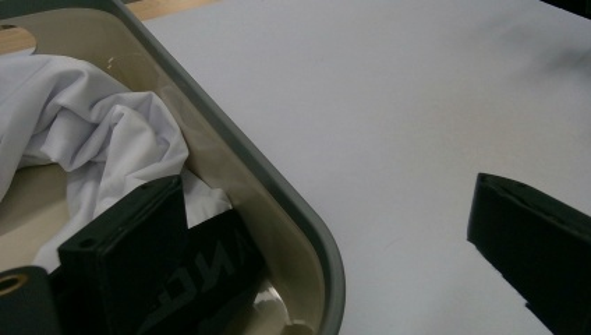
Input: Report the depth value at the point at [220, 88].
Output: 29.2 centimetres
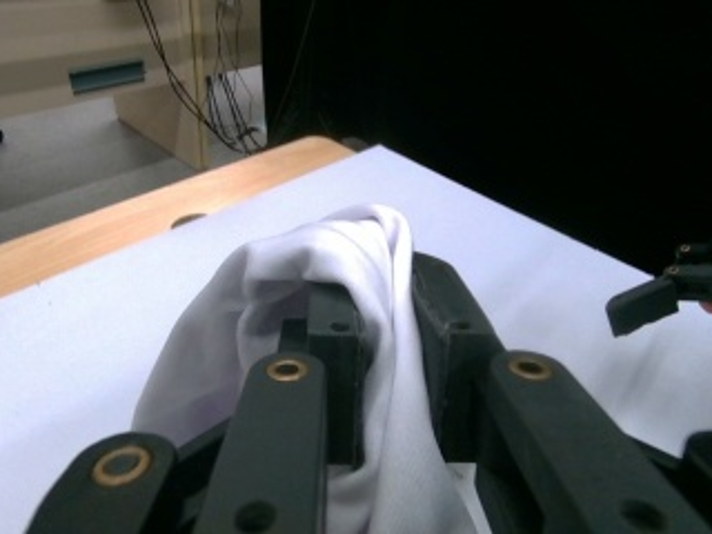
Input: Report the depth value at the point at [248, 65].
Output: 158.8 centimetres
